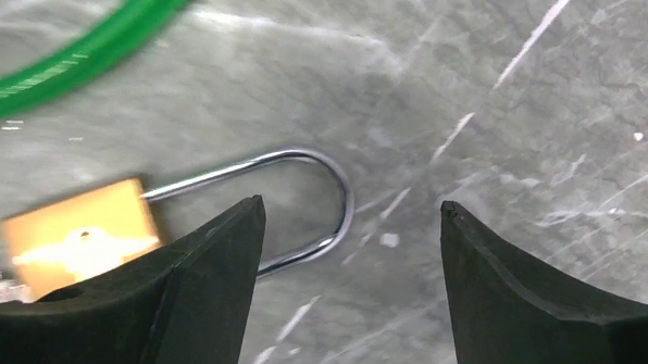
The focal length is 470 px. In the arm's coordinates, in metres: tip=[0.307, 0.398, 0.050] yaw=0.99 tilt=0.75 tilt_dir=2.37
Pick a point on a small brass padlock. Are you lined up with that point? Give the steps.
Small brass padlock: at (72, 239)
Going straight down, the gripper lands at: (336, 184)
Gap right in the picture ≈ -0.091 m
Gap up in the picture ≈ -0.013 m
Picture right, in the arm's axes = (cos(yaw), sin(yaw)) = (cos(0.99), sin(0.99)) = (0.549, 0.836)
Picture up, in the arm's axes = (-sin(yaw), cos(yaw)) = (-0.836, 0.549)
Move = gap right * picture right + gap up * picture up = -0.091 * (0.549, 0.836) + (-0.013) * (-0.836, 0.549) = (-0.039, -0.083) m
Target = tip + move = (0.307, 0.398) + (-0.039, -0.083) = (0.268, 0.315) m
Length of the move = sqrt((-0.039)^2 + (-0.083)^2) = 0.092 m
Lined up (within 0.02 m)? 0.092 >= 0.02, so no
